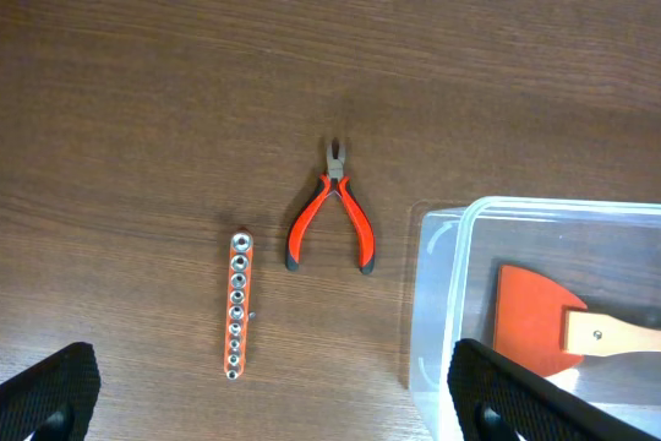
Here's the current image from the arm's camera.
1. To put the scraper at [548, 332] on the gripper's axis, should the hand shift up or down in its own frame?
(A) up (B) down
(B)
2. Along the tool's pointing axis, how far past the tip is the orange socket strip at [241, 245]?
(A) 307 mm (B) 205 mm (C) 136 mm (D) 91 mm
(B)
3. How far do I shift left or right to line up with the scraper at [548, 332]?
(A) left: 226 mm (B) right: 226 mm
(B)
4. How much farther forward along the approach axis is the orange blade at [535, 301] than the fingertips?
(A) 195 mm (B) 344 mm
(A)
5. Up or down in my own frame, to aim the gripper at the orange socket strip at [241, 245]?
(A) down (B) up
(A)
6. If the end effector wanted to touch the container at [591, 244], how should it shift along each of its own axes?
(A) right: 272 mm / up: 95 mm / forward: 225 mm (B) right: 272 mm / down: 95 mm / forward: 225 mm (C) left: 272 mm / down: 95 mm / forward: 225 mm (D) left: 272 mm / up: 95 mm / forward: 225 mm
(B)
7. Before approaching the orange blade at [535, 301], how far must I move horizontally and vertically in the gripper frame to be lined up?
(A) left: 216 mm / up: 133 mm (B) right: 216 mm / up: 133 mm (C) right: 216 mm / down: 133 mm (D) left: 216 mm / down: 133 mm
(C)
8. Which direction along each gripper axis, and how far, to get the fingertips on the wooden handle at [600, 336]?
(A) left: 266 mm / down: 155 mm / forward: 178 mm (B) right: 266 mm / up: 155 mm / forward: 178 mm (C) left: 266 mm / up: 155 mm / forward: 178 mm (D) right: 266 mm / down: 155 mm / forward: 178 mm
(D)
